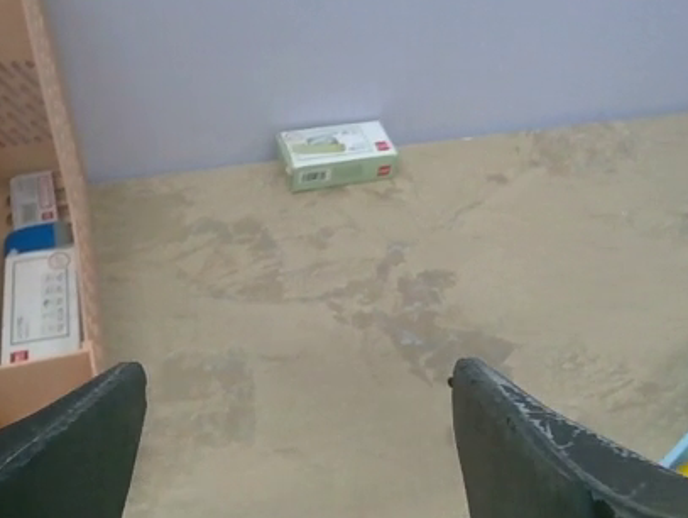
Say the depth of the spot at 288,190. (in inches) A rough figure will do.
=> 26
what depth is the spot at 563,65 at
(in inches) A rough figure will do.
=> 28
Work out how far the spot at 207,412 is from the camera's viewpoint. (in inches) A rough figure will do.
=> 20
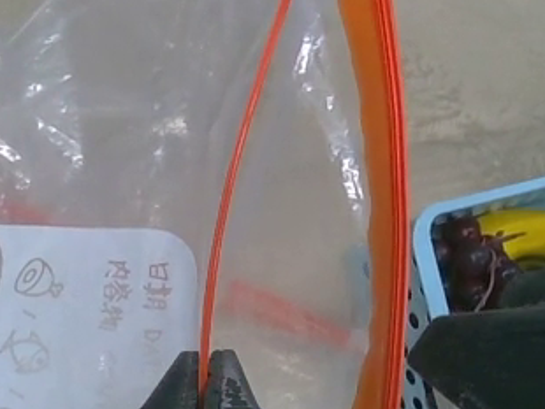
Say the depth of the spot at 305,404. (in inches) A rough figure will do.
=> 14
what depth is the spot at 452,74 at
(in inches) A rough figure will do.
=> 18
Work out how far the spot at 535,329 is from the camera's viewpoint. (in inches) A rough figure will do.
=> 5
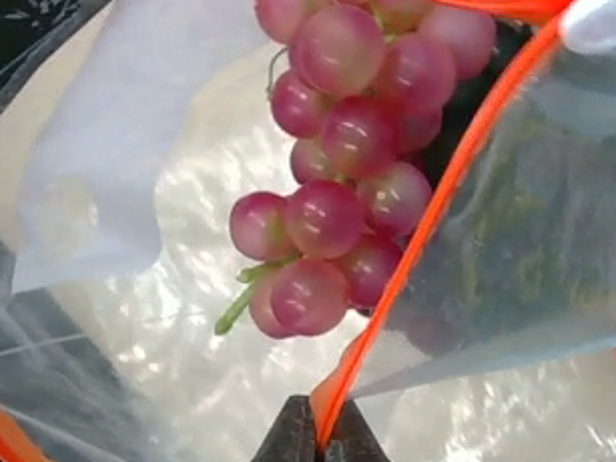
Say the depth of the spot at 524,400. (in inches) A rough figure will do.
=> 14
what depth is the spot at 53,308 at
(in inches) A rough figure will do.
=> 22
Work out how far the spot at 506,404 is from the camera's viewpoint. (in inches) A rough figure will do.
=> 15
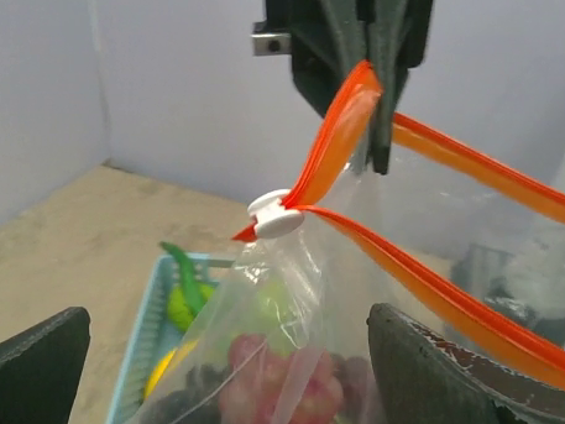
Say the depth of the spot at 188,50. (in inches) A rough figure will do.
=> 33
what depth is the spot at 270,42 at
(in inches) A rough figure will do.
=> 9
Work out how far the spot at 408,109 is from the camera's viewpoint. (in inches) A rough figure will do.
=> 30
